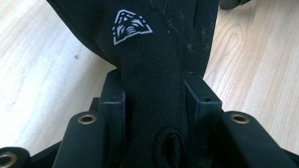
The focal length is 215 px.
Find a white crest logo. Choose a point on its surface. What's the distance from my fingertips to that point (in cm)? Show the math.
Where the fingertips would meet: at (155, 93), depth ≈ 11.2 cm
White crest logo: at (130, 26), depth ≈ 9.7 cm
Forward = object depth - fingertip depth = 9.7 - 11.2 = -1.5 cm
Right of the fingertips ≈ -1.2 cm
Down from the fingertips ≈ -3.1 cm
Total distance = √(forward² + right² + down²) = √((-1.5)² + (-1.2)² + (-3.1)²) = 3.6 cm
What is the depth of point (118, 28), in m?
0.098
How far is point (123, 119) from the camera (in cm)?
8.4
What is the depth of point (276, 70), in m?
0.220
